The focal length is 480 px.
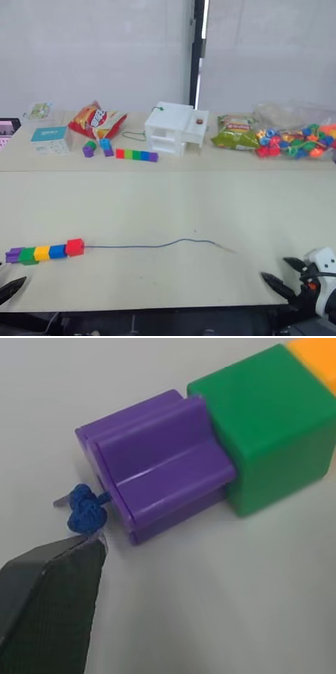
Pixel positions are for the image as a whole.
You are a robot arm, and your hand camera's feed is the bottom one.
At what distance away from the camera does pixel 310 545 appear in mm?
133

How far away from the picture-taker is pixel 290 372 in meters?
0.132

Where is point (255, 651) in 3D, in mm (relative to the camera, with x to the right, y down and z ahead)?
(22, 37, 119)

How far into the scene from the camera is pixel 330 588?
125 millimetres

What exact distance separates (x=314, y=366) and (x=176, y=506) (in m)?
0.057

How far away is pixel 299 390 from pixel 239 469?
29 millimetres

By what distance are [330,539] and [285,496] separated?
1.9 cm

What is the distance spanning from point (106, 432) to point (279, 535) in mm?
56

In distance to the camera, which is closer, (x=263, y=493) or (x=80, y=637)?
(x=80, y=637)

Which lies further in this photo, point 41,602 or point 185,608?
point 185,608

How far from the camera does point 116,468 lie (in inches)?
5.02

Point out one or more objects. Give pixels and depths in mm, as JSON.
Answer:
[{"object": "knot", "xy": [83, 510], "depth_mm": 136}]

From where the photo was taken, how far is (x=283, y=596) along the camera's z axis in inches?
4.96

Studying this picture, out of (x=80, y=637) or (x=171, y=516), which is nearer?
(x=80, y=637)

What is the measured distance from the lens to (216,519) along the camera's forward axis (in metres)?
0.142

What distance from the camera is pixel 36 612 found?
0.231 ft

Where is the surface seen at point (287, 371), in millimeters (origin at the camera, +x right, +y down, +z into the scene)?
(34, -39, 133)

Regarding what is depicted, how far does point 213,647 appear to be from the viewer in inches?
4.73
